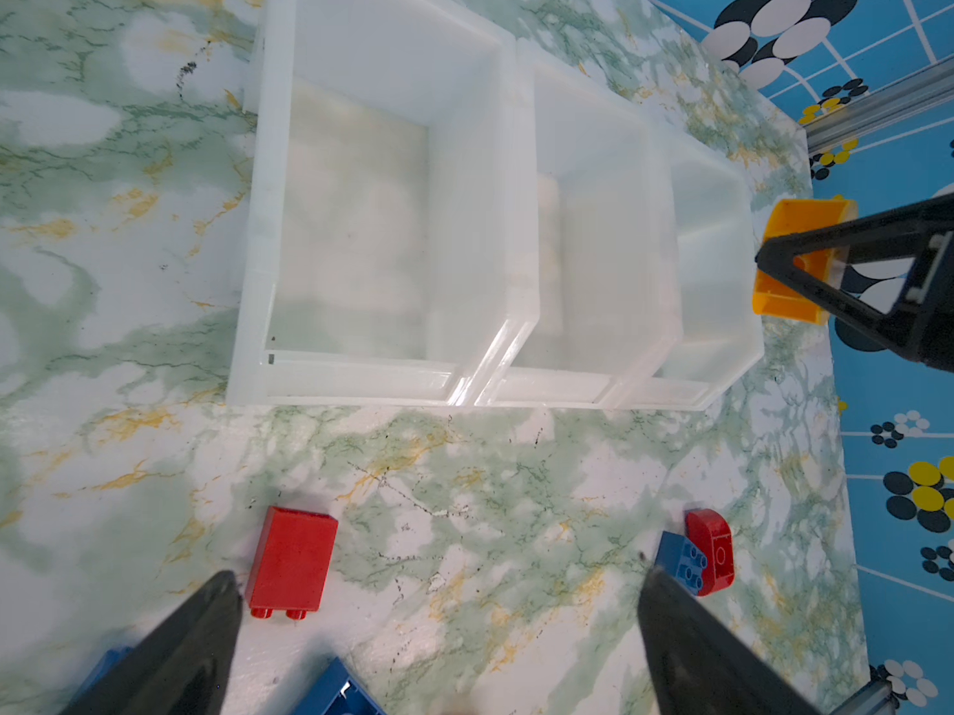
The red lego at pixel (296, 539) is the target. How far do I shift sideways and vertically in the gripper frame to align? left by 6.4 cm, then down by 8.0 cm
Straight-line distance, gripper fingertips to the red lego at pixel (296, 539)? 13.1 cm
